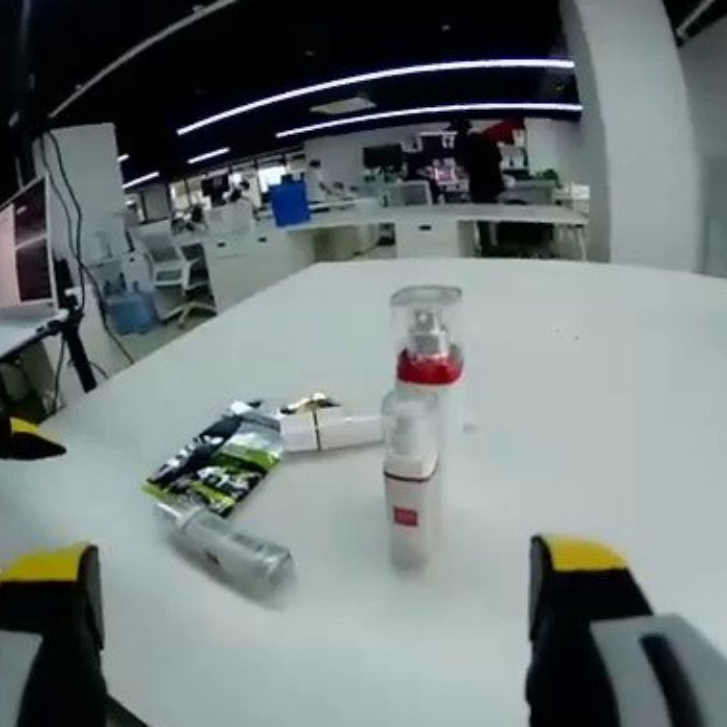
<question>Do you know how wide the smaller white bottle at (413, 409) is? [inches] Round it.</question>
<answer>The span of the smaller white bottle at (413, 409) from edge to edge is 1 inch.</answer>
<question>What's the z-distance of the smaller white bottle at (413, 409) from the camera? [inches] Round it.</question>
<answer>In camera coordinates, the smaller white bottle at (413, 409) has a depth of 8 inches.</answer>
